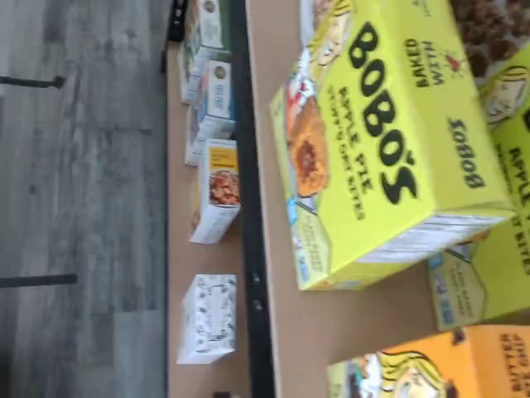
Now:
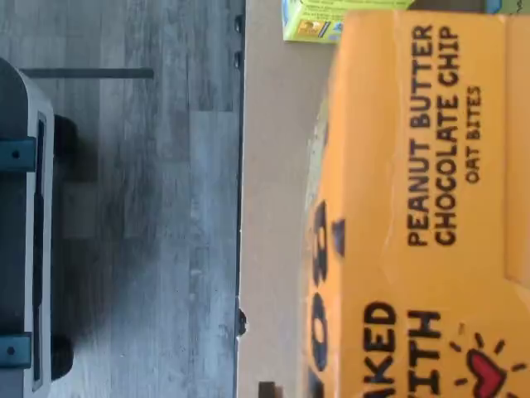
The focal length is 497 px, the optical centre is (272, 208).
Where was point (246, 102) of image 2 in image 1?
[279, 340]
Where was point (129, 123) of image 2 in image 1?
[50, 330]
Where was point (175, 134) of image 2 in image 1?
[99, 338]
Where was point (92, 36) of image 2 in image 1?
[14, 246]
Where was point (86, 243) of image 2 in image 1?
out of view
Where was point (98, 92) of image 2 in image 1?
[17, 301]
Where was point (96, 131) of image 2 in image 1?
[13, 341]
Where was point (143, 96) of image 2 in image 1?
[66, 302]
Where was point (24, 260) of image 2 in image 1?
out of view
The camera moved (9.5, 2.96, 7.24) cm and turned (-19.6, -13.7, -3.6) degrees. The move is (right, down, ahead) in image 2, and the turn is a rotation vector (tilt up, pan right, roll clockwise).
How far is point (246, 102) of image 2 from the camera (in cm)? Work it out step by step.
In image 1: (279, 340)
Lens distortion: small
Corrected for the turn = (279, 340) rotated by (19.6, 13.7, 3.6) degrees = (397, 172)
Shift in x = 397 - 246 = 151 px
Pixels from centre = 397 - 272 = 125 px
Depth = (focal length * move right - pixels from centre * move ahead) / shift = (497 * 9.5 - 125 * 7.24) / 151 = (4721.5 - 905) / 151 = 3816.5 / 151 = 25.3 cm
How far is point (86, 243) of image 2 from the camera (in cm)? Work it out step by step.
In image 1: out of view, so can't triangulate
Depth by eye: about 95.2 cm
